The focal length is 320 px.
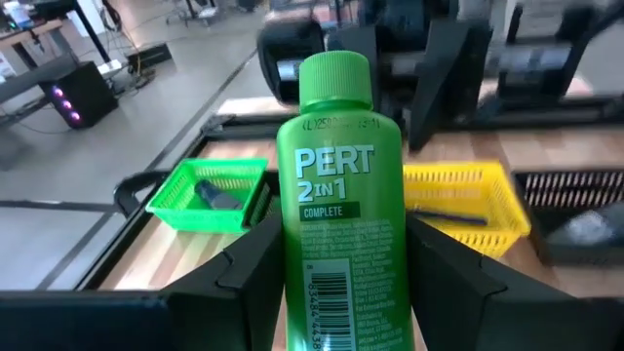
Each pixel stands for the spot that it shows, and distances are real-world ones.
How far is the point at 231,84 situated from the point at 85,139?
1.427 metres

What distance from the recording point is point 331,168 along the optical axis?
8.3cm

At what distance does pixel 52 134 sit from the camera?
9.972 ft

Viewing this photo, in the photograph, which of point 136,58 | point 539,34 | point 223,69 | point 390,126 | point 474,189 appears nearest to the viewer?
point 390,126

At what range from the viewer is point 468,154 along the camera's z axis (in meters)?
0.489

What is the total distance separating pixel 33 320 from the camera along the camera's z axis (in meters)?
0.035

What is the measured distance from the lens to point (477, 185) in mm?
401

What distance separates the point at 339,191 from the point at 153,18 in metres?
6.436

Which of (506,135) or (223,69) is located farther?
(223,69)

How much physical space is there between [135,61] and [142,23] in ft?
5.121

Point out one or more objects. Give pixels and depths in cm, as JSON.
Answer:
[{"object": "bottle", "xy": [339, 210], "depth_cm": 8.2}]

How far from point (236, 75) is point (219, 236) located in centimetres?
326.4

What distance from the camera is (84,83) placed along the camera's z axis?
2.974 metres

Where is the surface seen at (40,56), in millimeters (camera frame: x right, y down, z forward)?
(-2744, -1225, 3139)

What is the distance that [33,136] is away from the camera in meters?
3.028

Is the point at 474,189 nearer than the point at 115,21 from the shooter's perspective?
Yes

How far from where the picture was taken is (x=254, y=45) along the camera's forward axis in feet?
13.596

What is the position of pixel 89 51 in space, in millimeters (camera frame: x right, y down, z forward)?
(-2754, -1556, 3830)
